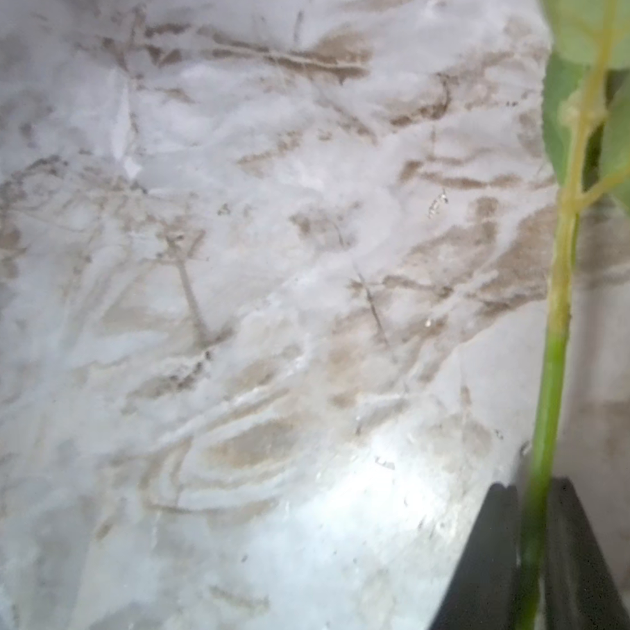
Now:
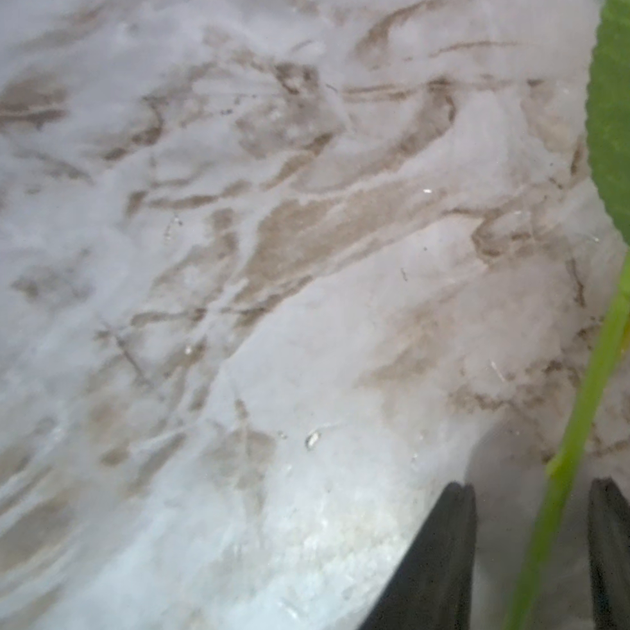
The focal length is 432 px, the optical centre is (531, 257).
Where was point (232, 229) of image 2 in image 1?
[493, 220]
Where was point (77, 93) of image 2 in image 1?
[380, 57]
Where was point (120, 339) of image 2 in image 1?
[370, 294]
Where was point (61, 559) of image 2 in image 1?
[281, 475]
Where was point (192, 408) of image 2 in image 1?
[420, 379]
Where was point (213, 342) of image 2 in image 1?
[452, 323]
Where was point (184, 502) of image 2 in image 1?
[395, 464]
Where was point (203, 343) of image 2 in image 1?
[443, 321]
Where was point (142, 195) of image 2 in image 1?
[417, 165]
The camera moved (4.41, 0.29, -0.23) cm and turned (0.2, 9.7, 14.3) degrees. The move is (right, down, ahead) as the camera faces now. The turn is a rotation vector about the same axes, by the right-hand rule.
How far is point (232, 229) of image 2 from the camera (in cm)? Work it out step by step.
In image 1: (493, 220)
Lens distortion: small
Corrected for the turn = (493, 220) rotated by (-0.2, -9.7, -14.3) degrees = (410, 241)
Parallax in x = 410 - 232 = 178 px
Pixels from centre = 410 - 531 = -121 px
Depth = (focal length * move right - pixels from centre * move ahead) / parallax = (432 * 4.41 - (-121) * (-0.23)) / 178 = (1905.12 - 27.83) / 178 = 1877.29 / 178 = 10.5 cm
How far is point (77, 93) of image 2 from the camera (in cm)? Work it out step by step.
In image 1: (380, 57)
Lens distortion: small, but non-square pixels can throw off triangulation
Depth ~ 10.9 cm
